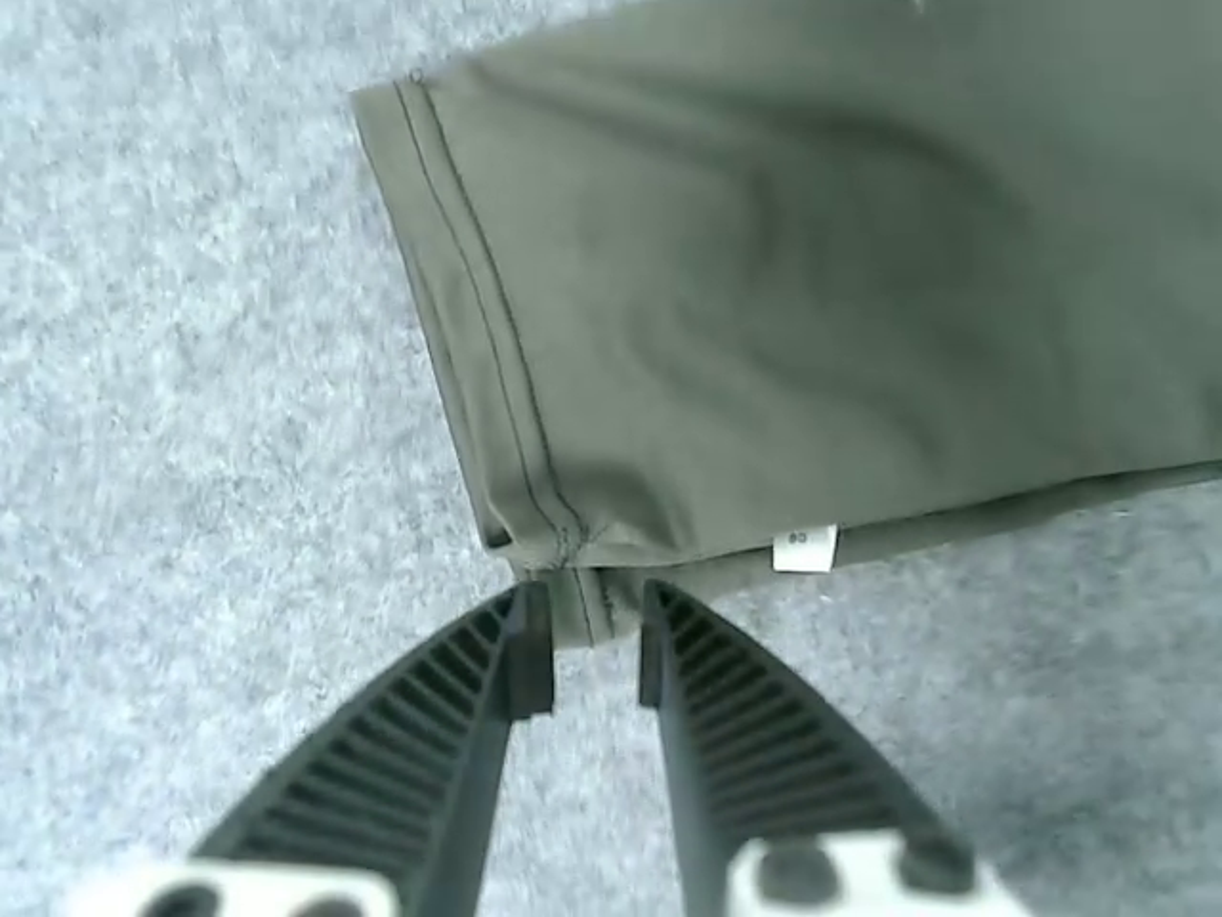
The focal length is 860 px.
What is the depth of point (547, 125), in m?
0.234
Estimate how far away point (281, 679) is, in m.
0.257
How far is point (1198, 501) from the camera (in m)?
0.221
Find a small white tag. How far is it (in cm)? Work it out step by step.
Position in the image: (804, 549)
Edge pixels: (772, 549), (835, 549)
Apparent span = 835 - 772 = 63 px
Real span ≈ 1.7 cm
Depth = focal length * real span / apparent span = 860 * 1.7 / 63 = 23.2 cm
